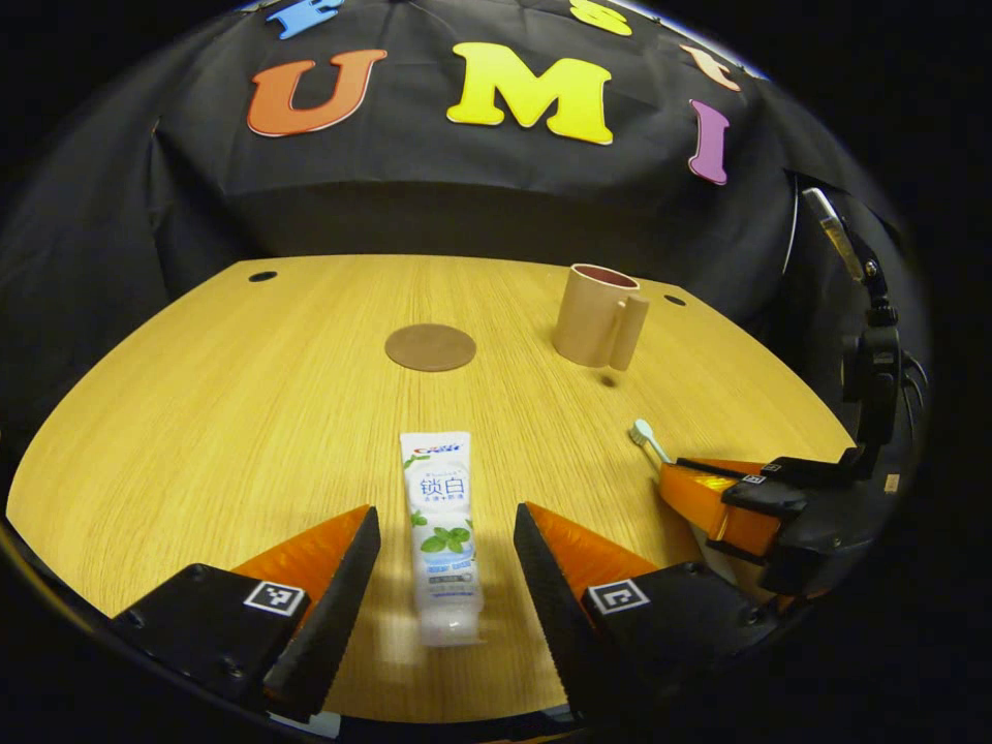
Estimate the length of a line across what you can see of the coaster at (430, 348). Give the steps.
Actual size ≈ 8.9 cm
Edge pixels: (384, 348), (475, 348)
Apparent size = 475 - 384 = 91 px
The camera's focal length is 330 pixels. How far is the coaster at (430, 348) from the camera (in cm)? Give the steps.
Depth = focal length * actual size / apparent size = 330 * 8.9 / 91 = 32.3 cm
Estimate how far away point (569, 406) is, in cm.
25.6
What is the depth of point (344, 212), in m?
0.527
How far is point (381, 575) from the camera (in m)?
0.139
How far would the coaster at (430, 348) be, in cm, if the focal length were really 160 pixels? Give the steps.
Depth = focal length * actual size / apparent size = 160 * 8.9 / 91 = 15.6 cm
